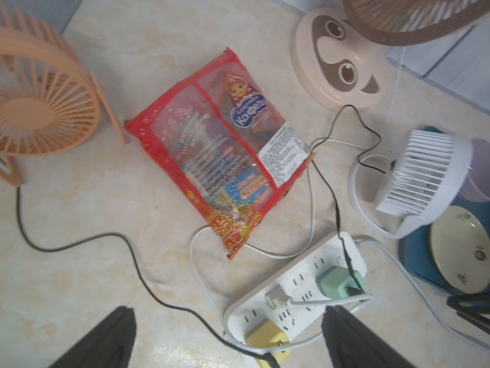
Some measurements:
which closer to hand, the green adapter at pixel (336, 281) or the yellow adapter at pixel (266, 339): The yellow adapter.
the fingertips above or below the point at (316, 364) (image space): Above.
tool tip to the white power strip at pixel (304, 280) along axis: 146 millimeters.
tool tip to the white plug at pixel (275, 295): 205 millimeters.
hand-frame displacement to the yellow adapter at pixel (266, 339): Right: 53 millimeters / down: 161 millimeters / forward: 76 millimeters.
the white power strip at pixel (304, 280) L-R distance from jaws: Right: 121 millimeters.
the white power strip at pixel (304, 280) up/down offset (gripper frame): Down: 153 millimeters.
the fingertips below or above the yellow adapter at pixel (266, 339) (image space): Above.
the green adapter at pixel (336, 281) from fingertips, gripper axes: Right: 150 millimeters / down: 132 millimeters / forward: 125 millimeters.
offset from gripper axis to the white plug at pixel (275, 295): Right: 72 millimeters / down: 150 millimeters.
